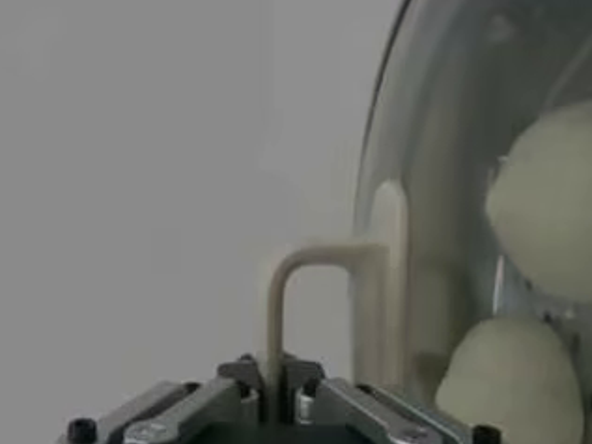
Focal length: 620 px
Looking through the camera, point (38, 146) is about 49.4 cm away.
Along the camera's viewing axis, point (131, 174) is 51.1 cm out.
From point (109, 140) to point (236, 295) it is 16.9 cm.
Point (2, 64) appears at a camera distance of 48.1 cm.
